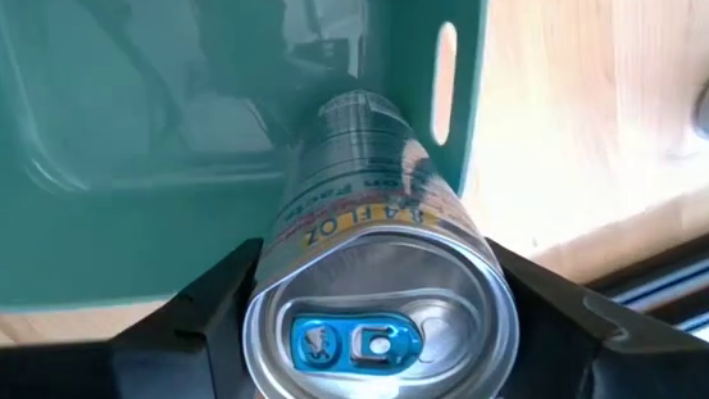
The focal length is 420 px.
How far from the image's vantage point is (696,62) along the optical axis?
26.1cm

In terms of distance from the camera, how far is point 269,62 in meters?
0.207

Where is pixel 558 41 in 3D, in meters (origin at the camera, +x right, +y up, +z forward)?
(0.114, 0.088, 0.236)

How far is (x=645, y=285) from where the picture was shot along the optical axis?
31.5 cm

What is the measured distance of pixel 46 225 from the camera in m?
0.190

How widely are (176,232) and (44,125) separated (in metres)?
0.084

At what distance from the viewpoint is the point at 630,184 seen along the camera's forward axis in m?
0.290

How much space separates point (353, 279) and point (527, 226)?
0.238 metres

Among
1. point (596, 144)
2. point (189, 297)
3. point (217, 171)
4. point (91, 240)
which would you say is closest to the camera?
point (189, 297)

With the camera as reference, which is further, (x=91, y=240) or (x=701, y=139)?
(x=701, y=139)

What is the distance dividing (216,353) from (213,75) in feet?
0.550

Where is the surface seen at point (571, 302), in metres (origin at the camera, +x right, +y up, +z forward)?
(0.039, -0.018, 0.077)

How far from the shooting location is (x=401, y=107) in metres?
0.207

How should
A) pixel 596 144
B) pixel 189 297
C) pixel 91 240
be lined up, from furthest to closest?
pixel 596 144, pixel 91 240, pixel 189 297

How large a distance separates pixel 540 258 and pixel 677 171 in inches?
4.30

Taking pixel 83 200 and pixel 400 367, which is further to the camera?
pixel 83 200

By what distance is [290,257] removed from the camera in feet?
0.252

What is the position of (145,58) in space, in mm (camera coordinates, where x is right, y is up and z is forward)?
(-100, 68, 194)

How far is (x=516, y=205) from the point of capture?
0.277 metres

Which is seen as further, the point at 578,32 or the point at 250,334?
the point at 578,32

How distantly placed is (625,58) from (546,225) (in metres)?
0.111

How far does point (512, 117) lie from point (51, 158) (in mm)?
252

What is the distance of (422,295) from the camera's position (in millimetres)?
79
